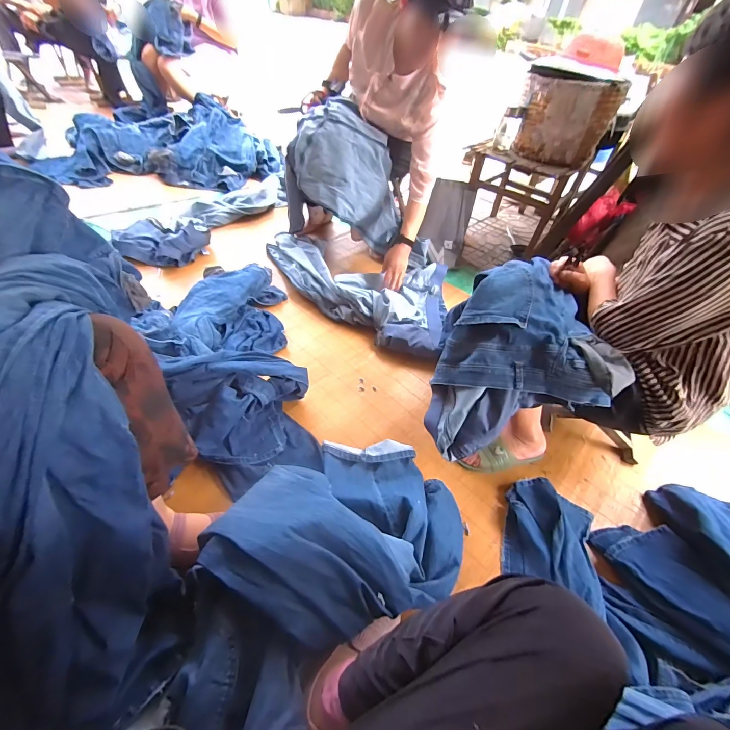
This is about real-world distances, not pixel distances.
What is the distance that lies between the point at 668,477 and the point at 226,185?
81.89 inches

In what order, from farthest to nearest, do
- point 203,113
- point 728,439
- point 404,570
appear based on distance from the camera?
point 203,113 > point 728,439 > point 404,570

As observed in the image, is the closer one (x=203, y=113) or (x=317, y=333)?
(x=317, y=333)

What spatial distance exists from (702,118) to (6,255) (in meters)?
1.028

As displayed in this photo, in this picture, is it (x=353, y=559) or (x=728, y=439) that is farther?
(x=728, y=439)

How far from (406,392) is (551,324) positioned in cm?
44.0

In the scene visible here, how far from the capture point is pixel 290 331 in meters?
1.123

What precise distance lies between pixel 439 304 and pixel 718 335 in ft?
2.539

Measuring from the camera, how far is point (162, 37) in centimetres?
202.1

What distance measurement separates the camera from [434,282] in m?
1.294

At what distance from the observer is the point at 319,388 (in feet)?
3.227

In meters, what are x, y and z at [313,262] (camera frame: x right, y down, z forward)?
(-0.189, -0.375, 1.283)

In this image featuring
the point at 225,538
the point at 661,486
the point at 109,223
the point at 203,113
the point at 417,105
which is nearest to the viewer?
the point at 225,538

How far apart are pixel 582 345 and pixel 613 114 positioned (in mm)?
1082

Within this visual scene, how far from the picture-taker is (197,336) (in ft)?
3.140

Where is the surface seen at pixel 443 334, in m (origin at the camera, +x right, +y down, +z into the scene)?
(0.186, -0.073, 0.828)

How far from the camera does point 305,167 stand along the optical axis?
4.058 feet

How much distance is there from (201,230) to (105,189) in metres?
0.828

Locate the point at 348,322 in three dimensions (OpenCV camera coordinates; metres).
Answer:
(-0.055, -0.141, 1.173)

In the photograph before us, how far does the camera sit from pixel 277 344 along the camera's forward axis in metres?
1.051

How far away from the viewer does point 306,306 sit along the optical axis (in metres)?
1.215

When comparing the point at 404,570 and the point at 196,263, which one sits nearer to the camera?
the point at 404,570

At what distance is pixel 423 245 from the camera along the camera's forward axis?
140.2 centimetres
